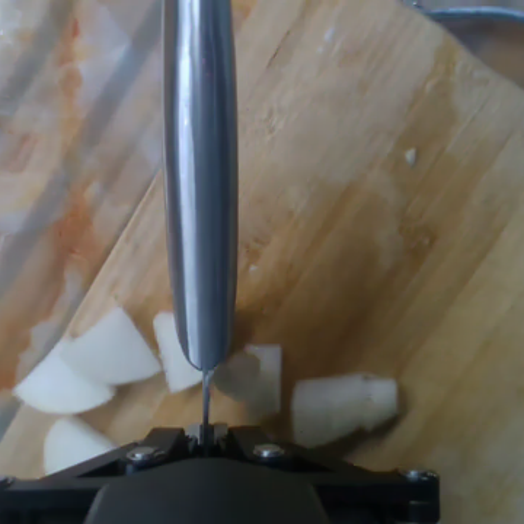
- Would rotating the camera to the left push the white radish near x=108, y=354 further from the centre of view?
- No.
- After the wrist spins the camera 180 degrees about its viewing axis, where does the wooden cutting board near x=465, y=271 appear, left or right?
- Left.
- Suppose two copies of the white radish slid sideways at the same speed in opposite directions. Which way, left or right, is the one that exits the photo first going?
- Left.
